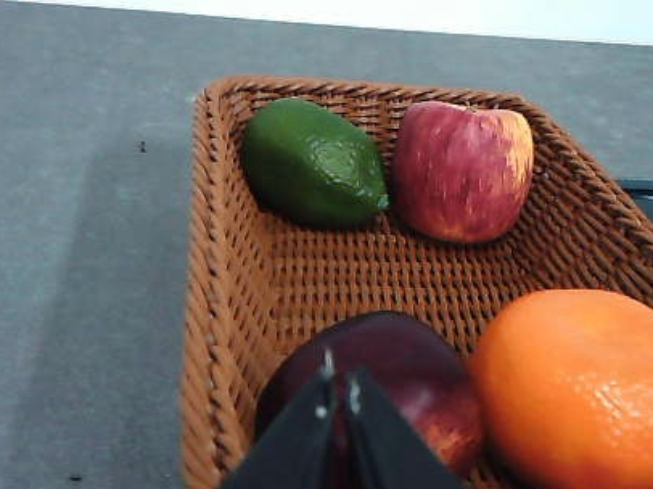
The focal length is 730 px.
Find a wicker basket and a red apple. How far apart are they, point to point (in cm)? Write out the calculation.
Wicker basket: pixel (271, 282), depth: about 33.4 cm
Red apple: pixel (464, 160), depth: about 34.0 cm
Gap in the image plane: about 10.6 cm
Depth gap = 34.0 - 33.4 = 0.6 cm
Straight-line distance = sqrt(gap in the image plane^2 + depth gap^2) = sqrt(10.6^2 + 0.6^2) = 10.6 cm
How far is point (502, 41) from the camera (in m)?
0.754
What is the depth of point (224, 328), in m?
0.223
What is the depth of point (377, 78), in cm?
61.4
